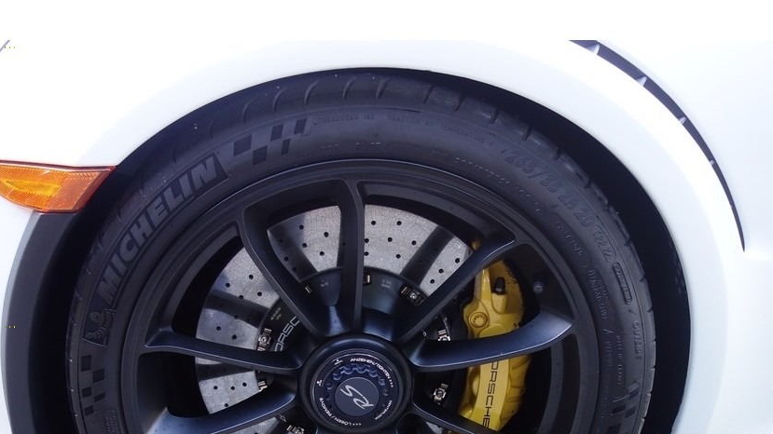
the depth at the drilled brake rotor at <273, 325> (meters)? 1.408 meters
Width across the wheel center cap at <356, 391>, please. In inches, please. 4.3 inches
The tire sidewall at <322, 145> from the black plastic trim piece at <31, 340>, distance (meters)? 0.415 meters
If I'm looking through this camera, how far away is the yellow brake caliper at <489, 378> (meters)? 1.420 meters
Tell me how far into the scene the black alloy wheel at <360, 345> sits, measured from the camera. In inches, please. 52.3 inches
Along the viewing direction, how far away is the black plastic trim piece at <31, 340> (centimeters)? 131.1 centimeters
